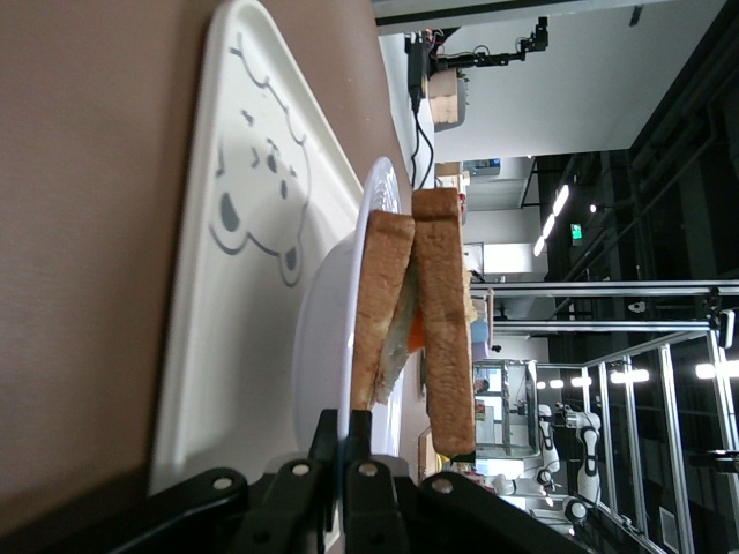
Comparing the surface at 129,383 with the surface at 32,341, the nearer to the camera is the surface at 32,341.
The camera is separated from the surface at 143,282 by 14.2 cm.
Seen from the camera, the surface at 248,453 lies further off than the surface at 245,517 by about 11.2 cm.
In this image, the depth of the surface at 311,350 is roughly 18.1 cm.
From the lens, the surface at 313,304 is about 19.0 cm away.
